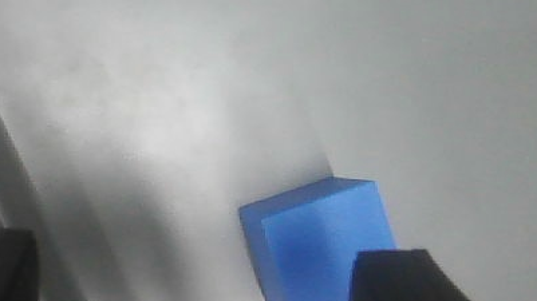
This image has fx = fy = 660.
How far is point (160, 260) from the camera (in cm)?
21.4
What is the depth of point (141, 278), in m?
0.21
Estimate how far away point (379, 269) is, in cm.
10.7
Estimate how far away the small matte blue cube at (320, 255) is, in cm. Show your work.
Physical size ~ 4.3 cm
Endpoints: (257, 277), (389, 233)
Size in the image = sqrt((389 - 257)**2 + (277 - 233)**2) = 139 px
Distance = focal length * physical size / size in the image = 660 * 4.3 / 139 = 20.4 cm
